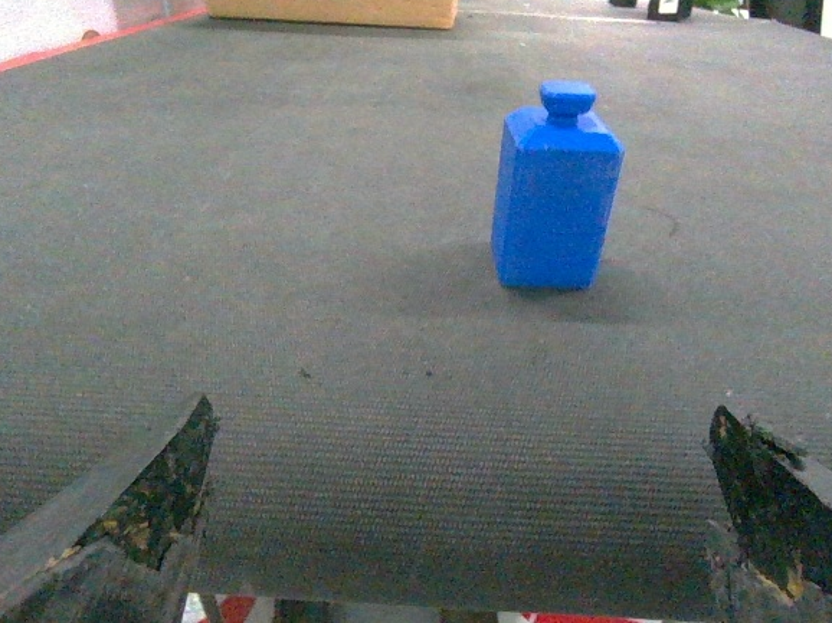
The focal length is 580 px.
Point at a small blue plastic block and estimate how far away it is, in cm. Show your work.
Pixel: (559, 151)
Edges: (546, 287), (570, 82)
Size in pixels = √((570 - 546)² + (287 - 82)²) = 206 px
True size ≈ 9.2 cm
Depth = focal length · true size / size in pixels = 580 · 9.2 / 206 = 25.9 cm
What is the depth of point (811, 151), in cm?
49.0
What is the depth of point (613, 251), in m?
0.316
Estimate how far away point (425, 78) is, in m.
0.692
